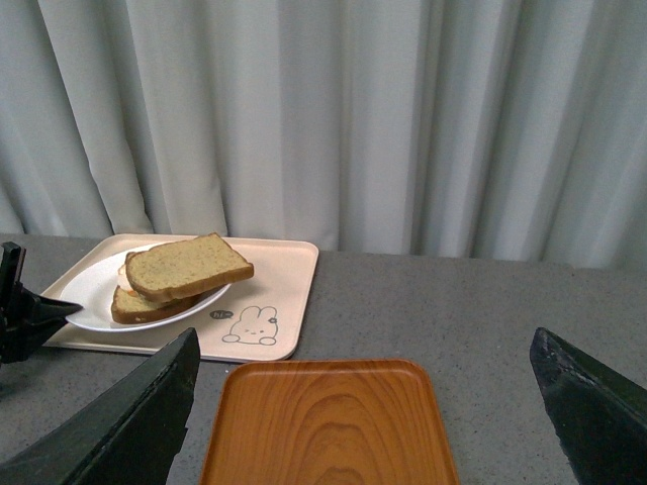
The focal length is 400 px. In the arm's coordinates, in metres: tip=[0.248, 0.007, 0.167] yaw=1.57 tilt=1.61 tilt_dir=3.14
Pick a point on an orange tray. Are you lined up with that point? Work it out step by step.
Orange tray: at (297, 421)
Where the gripper would land if lowered vertically: below the picture
Offset right in the picture ≈ -0.043 m
Offset up in the picture ≈ 0.199 m
Picture right, in the arm's axes = (cos(yaw), sin(yaw)) = (cos(1.57), sin(1.57)) = (0.001, 1.000)
Picture up, in the arm's axes = (-sin(yaw), cos(yaw)) = (-1.000, 0.001)
Move = offset right × picture right + offset up × picture up = -0.043 × (0.001, 1.000) + 0.199 × (-1.000, 0.001) = (-0.199, -0.043) m
Goal = tip + move = (0.248, 0.007) + (-0.199, -0.043) = (0.049, -0.036) m
Length of the move = √((-0.199)² + (-0.043)²) = 0.204 m
Lined up (within 0.02 m)? 0.204 ≥ 0.02, so no
